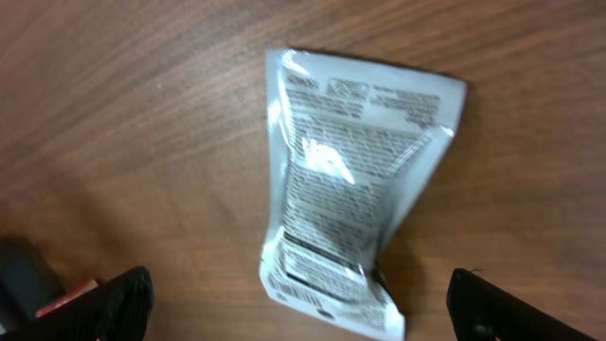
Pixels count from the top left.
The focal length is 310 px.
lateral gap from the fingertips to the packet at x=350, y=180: right 2.0 cm
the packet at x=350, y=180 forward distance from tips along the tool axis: 4.0 cm
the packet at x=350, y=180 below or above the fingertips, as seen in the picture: above
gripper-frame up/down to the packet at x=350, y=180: up 1.5 cm
